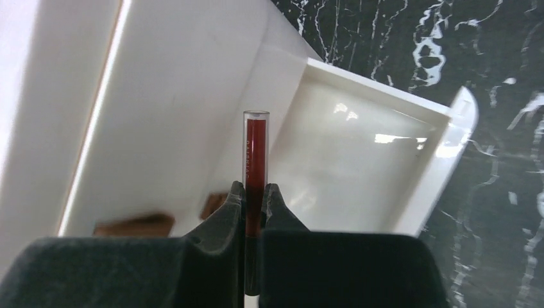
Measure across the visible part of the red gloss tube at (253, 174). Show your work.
Real size ~ 1.1 cm
Edges: (244, 174), (267, 174)
Apparent size = 267 - 244 = 23 px
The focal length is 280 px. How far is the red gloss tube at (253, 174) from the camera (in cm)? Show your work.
Depth = focal length * real size / apparent size = 280 * 1.1 / 23 = 13.4 cm
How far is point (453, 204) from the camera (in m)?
0.243
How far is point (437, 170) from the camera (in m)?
0.179
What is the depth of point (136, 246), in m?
0.032
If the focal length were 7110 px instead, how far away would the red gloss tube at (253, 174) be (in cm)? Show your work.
Depth = focal length * real size / apparent size = 7110 * 1.1 / 23 = 340.0 cm
